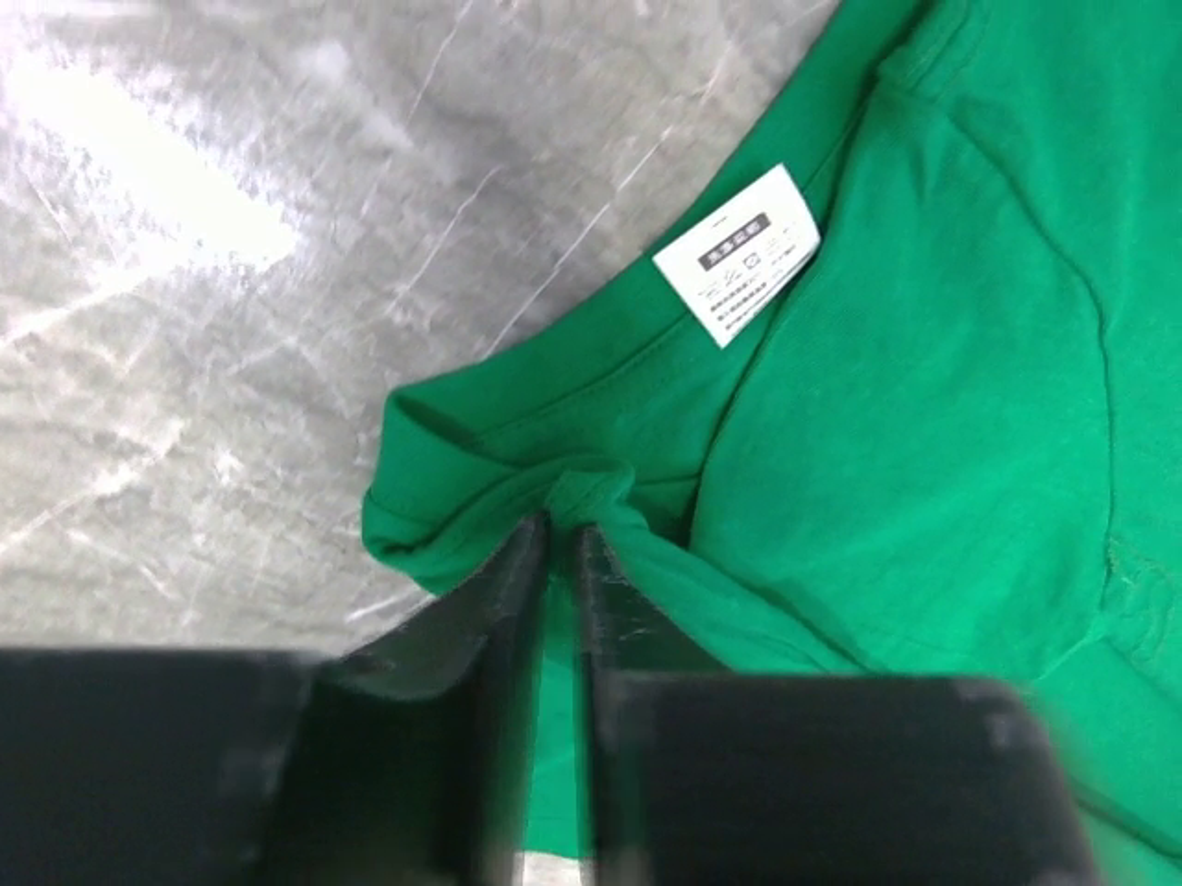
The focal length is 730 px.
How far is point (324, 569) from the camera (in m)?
0.184
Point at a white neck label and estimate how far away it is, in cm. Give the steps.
Pixel: (743, 277)
Opposite edges: (685, 304), (810, 211)
Span in pixels = √((810 - 685)² + (304 - 211)²) = 156 px
Physical span ≈ 3.1 cm
Distance = focal length · physical span / span in pixels = 730 · 3.1 / 156 = 14.5 cm
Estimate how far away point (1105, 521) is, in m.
0.231
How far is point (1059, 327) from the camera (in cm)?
18.8
